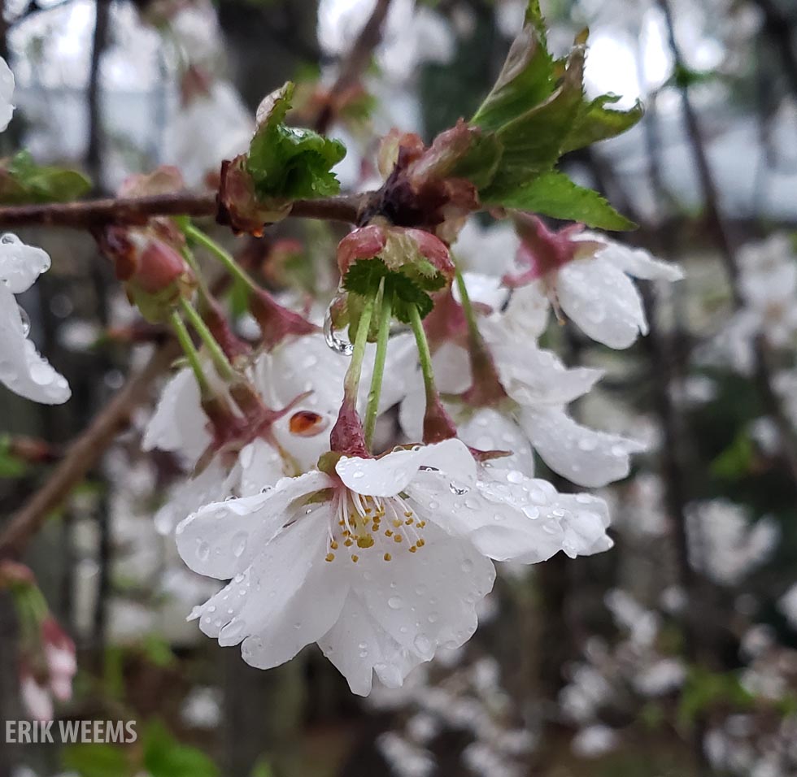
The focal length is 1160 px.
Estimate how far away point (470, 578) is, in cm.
10.2
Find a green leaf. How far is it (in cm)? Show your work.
Location: (539, 132)
Edges: (489, 201), (583, 48)
Span in pixels = sqrt((583 - 489)^2 + (201 - 48)^2) = 180 px
Actual span: about 1.5 cm
Depth = focal length * actual span / span in pixels = 1160 * 1.5 / 180 = 9.7 cm
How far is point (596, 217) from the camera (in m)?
0.105
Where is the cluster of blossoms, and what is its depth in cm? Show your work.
Location: (401, 500)
Edges: (198, 618), (645, 256)
Span in pixels = sqrt((645 - 198)^2 + (618 - 256)^2) = 575 px
Actual span: about 5.1 cm
Depth = focal length * actual span / span in pixels = 1160 * 5.1 / 575 = 10.3 cm
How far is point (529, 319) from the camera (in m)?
0.126
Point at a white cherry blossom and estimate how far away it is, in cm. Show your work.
Location: (368, 557)
Edges: (196, 609), (596, 508)
Span in pixels = sqrt((596 - 196)^2 + (609 - 508)^2) = 413 px
Actual span: about 3.6 cm
Depth = focal length * actual span / span in pixels = 1160 * 3.6 / 413 = 10.1 cm
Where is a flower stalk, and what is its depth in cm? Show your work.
Location: (378, 364)
Edges: (368, 447), (383, 278)
Span in pixels = sqrt((383 - 368)^2 + (447 - 278)^2) = 170 px
Actual span: about 1.4 cm
Depth = focal length * actual span / span in pixels = 1160 * 1.4 / 170 = 9.6 cm
